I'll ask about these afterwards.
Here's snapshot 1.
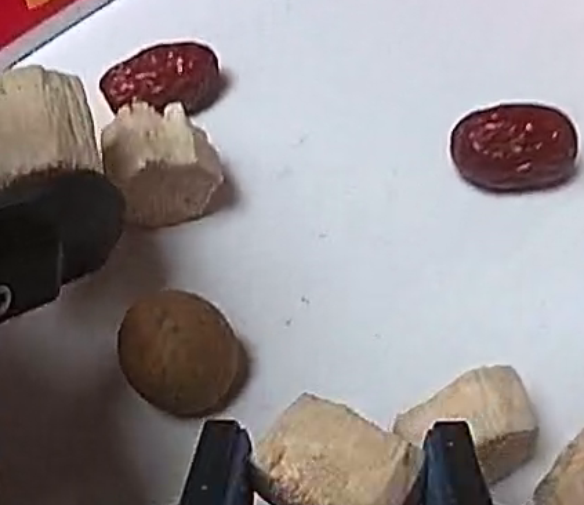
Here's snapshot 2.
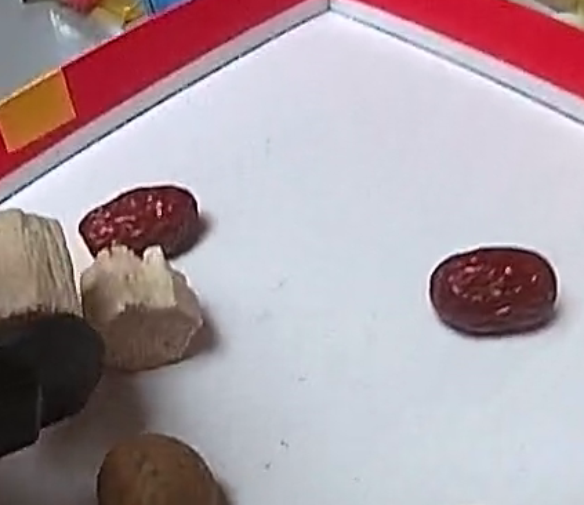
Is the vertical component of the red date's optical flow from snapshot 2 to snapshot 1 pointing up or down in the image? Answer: Up.
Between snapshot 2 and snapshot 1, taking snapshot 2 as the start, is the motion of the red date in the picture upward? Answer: Yes.
